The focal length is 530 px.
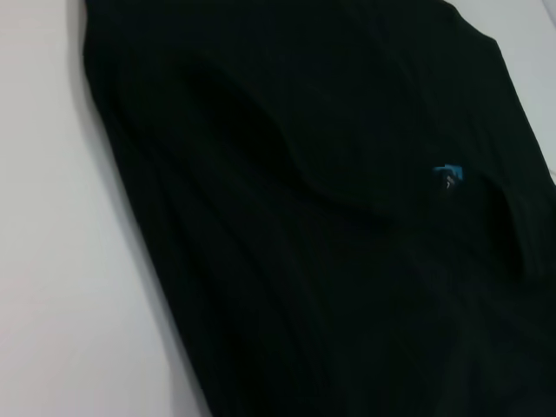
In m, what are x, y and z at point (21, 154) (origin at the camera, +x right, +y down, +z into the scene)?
(-0.087, -0.020, 0.185)

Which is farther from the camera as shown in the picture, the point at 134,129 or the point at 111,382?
the point at 134,129

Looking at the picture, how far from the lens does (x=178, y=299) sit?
203 mm

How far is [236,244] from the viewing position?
0.749 feet

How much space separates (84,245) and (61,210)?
14 mm

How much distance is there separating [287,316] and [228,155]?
0.081m

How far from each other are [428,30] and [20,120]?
421mm

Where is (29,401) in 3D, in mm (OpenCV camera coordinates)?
(-70, 55, 154)

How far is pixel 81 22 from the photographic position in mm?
229

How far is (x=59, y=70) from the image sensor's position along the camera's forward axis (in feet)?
0.690

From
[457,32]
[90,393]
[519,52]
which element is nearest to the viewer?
[90,393]

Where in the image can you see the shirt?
(331, 217)

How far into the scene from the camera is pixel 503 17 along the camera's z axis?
72.5 cm

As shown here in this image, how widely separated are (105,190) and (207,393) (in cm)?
8.4

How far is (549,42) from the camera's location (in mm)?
862

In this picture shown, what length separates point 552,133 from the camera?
2.125 feet

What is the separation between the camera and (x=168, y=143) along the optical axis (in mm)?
229

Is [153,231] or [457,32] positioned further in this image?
[457,32]
